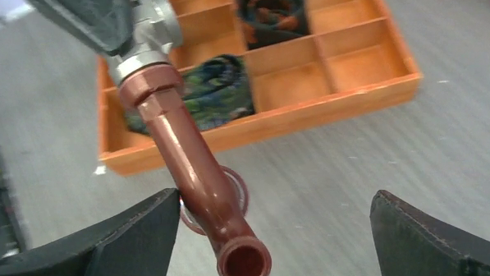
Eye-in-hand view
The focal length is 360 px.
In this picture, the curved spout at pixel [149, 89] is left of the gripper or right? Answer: Looks like left.
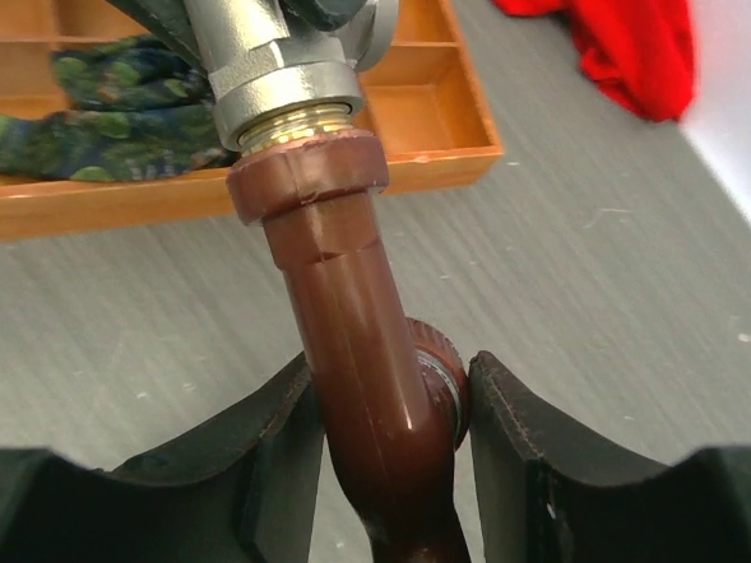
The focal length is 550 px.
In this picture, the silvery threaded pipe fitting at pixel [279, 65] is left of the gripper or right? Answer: Looks like left.
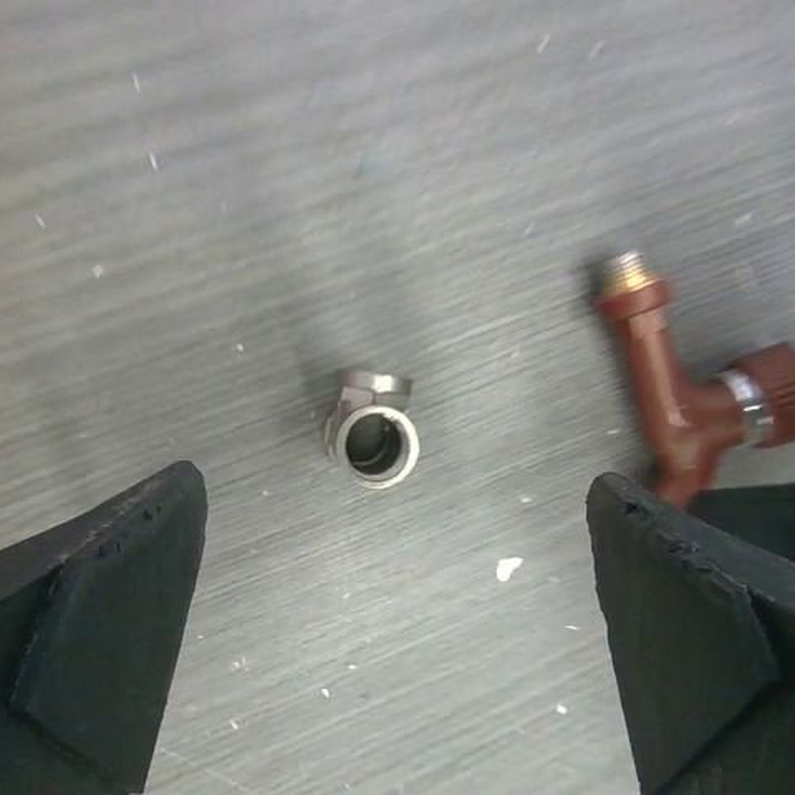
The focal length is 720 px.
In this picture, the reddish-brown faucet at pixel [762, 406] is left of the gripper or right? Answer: Looks like right.
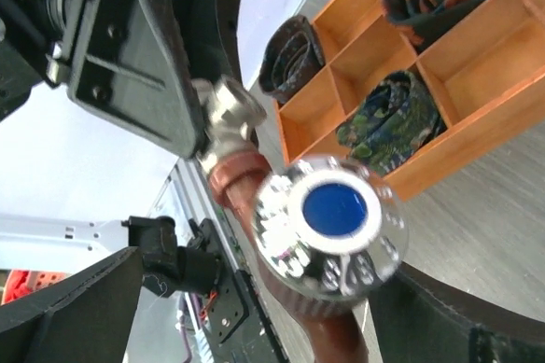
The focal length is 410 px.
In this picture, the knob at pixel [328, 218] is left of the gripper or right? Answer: Looks like right.
